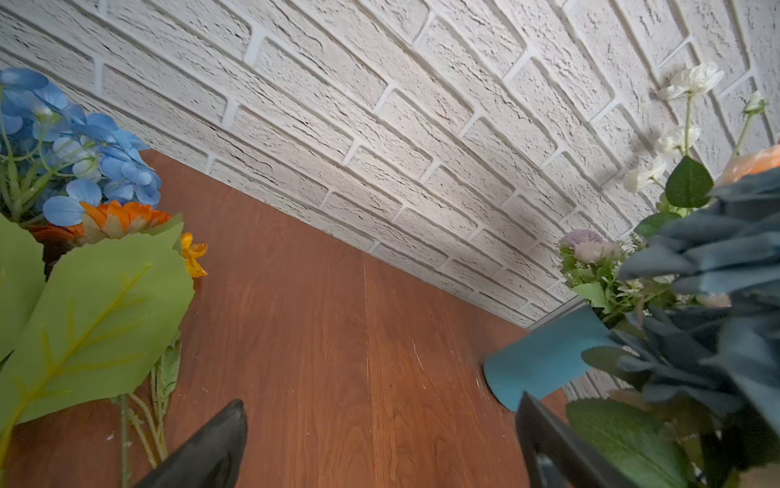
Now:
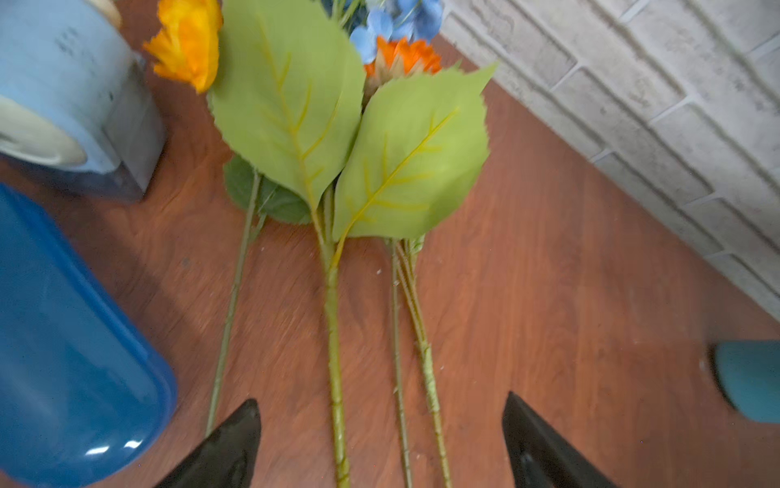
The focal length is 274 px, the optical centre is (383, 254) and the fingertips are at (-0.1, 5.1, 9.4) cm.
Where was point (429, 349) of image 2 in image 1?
out of view
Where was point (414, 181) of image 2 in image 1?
[119, 335]
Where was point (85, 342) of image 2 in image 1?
out of view
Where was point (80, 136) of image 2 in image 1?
out of view
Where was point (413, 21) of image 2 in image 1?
[131, 185]
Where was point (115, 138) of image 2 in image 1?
out of view
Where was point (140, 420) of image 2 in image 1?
out of view
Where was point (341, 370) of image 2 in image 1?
out of view
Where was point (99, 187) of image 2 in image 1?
out of view
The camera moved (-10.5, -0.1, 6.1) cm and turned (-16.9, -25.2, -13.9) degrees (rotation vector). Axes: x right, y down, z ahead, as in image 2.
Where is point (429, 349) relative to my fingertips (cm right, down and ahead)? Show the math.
Same point in image 1: out of view, so can't triangulate
Estimated depth ≈ 21.7 cm
Right of the camera ≈ 3.7 cm
Down from the camera ≈ 7.0 cm
From the fingertips = (right, down, depth) - fingertips = (3.7, 7.0, 21.7) - (-0.1, 5.1, 9.4) = (3.8, 1.9, 12.3) cm
Between the fingers? no
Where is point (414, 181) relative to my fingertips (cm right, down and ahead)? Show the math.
Same point in image 1: (119, 335)
Lens distortion: small
With the camera's turn undone = (119, 335) rotated by (16.9, 25.2, 13.9) degrees = (291, 206)
Shift in x = 291 - 414 = -123 px
Pixels from centre = 291 - 383 = -92 px
Depth = (focal length · move right - pixels from centre · move ahead) / shift = (274 · (-10.5) - (-92) · 6.1) / (-123) = (-2877 - (-561.2)) / (-123) = -2315.8 / (-123) = 18.8 cm
Right of the camera ≈ 2.2 cm
Down from the camera ≈ -4.7 cm
From the fingertips = (right, down, depth) - fingertips = (2.2, -4.7, 18.8) - (-0.1, 5.1, 9.4) = (2.3, -9.8, 9.4) cm
Between the fingers? no
